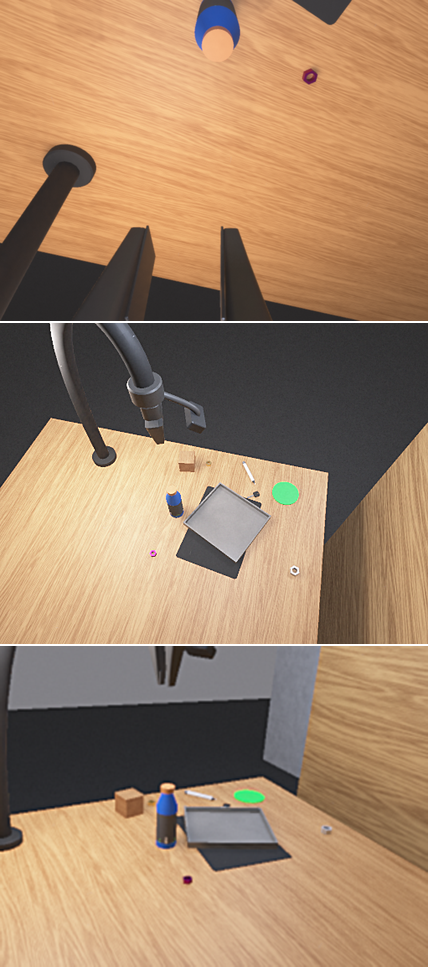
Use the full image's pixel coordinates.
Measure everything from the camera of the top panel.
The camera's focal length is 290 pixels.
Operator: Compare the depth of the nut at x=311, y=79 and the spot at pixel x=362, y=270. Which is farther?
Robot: the spot at pixel x=362, y=270
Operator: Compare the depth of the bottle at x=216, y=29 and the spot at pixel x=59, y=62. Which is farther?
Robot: the spot at pixel x=59, y=62
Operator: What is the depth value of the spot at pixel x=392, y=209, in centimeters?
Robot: 62.7 centimeters
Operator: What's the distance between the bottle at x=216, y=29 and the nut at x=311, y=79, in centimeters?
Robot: 23.2 centimeters
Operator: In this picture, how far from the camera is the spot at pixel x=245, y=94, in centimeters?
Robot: 46.8 centimeters
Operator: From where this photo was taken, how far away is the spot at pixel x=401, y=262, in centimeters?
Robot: 74.6 centimeters
